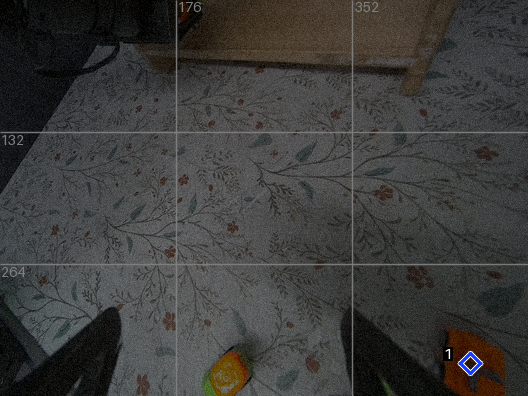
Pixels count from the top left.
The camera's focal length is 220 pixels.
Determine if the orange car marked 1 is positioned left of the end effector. no
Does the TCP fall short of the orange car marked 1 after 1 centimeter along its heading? yes
